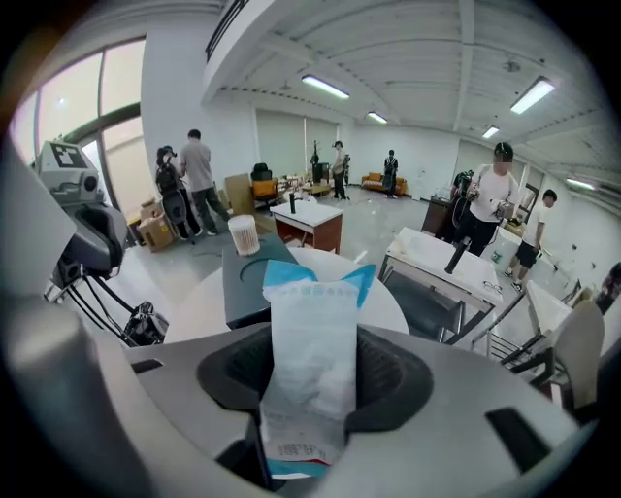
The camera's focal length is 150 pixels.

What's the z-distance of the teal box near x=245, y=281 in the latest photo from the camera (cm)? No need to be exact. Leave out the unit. 26
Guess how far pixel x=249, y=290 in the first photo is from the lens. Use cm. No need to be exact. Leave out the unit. 24
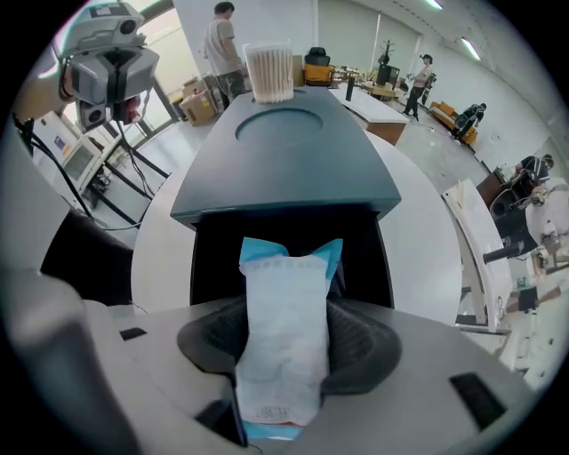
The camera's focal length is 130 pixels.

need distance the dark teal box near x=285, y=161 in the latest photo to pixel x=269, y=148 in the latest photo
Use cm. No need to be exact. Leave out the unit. 2
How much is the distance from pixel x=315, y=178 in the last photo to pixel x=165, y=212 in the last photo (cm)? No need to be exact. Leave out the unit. 22
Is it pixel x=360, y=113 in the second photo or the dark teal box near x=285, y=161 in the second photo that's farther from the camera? pixel x=360, y=113 in the second photo
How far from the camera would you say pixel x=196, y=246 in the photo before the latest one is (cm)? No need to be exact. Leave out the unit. 192
